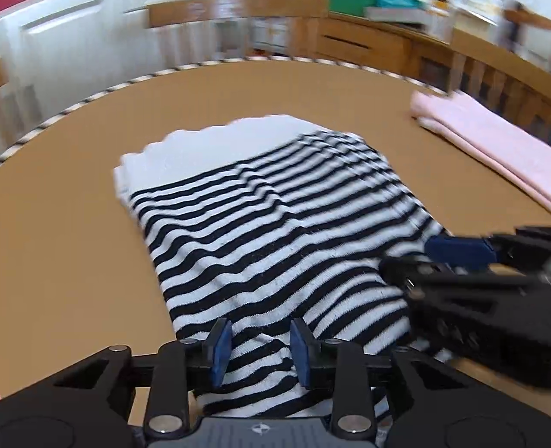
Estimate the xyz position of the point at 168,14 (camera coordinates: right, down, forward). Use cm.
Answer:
(-23.5, -49.2, 61.2)

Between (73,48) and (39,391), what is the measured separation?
111.1 cm

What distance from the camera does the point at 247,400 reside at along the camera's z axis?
128 millimetres

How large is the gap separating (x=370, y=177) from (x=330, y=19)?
2.962 ft

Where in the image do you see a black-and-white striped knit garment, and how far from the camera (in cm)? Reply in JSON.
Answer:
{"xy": [271, 237], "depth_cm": 19.5}

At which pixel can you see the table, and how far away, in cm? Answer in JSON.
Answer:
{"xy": [42, 228], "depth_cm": 21.7}

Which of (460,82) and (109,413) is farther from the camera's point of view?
(460,82)

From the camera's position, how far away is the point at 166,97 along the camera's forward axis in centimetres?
40.8

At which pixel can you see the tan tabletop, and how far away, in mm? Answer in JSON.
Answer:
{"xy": [42, 254], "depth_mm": 197}

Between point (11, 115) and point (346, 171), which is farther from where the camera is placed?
point (11, 115)

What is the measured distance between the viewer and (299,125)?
30.5 cm

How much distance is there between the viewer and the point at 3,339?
5.65 inches

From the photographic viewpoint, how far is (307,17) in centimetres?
71.0

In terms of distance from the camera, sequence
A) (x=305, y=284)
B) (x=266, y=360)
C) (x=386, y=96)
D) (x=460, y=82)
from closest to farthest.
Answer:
(x=266, y=360), (x=305, y=284), (x=386, y=96), (x=460, y=82)

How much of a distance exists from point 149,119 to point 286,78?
22.3 cm

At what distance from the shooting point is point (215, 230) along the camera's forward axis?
19.9 centimetres

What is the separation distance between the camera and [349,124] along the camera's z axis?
0.354m

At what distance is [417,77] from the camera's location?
83.3 cm

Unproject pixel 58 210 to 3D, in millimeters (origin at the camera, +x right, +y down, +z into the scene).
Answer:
(-184, -16, 234)

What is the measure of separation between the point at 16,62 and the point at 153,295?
3.288ft
